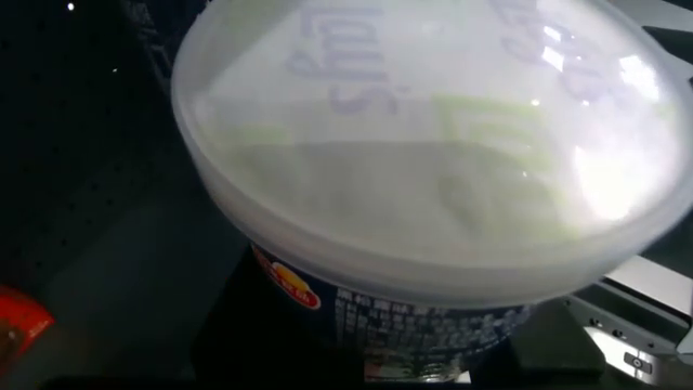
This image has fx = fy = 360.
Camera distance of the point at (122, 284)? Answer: 292 mm.
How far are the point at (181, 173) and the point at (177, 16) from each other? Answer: 201 mm.
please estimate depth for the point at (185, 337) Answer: 274 mm.
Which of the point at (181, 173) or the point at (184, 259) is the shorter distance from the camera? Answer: The point at (184, 259).
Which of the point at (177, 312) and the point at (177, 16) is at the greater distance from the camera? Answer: The point at (177, 312).
